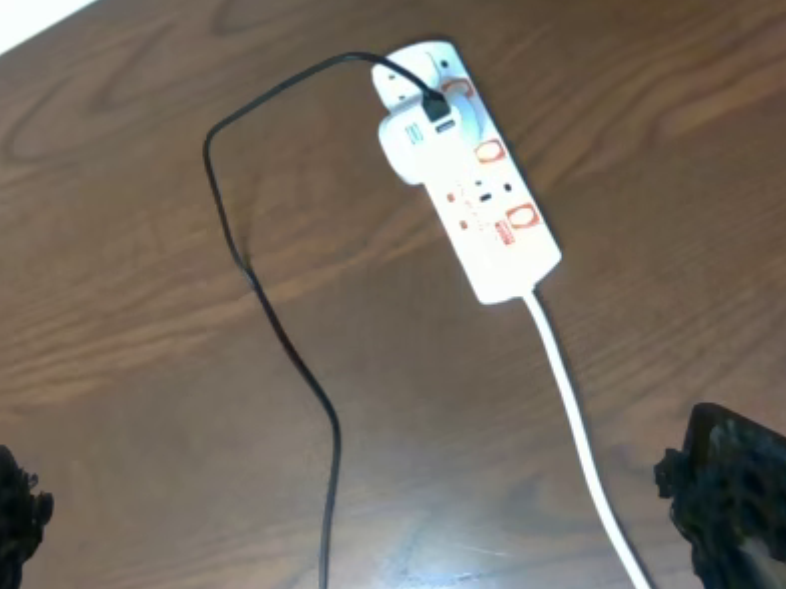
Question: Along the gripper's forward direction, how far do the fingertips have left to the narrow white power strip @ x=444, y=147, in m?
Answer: About 0.370 metres along the axis.

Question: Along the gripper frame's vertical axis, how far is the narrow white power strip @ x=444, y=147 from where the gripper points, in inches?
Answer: It's 2.3 inches down in the gripper's frame.

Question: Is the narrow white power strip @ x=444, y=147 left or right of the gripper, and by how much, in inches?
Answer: It's 3.1 inches right.

